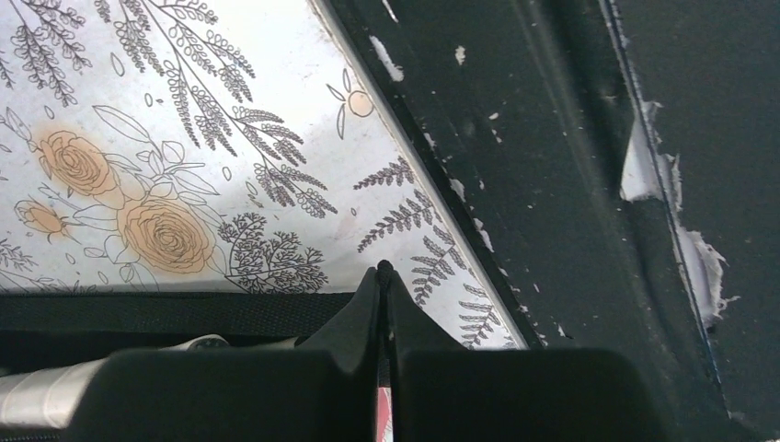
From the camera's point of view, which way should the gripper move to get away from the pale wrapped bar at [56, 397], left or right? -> right
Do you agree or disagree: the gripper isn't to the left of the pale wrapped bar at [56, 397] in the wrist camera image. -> agree
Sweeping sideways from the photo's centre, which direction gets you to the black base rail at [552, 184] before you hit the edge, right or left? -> right
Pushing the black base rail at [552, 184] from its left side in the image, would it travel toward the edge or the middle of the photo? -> the edge
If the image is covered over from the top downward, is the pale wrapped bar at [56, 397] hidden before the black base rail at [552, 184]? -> no
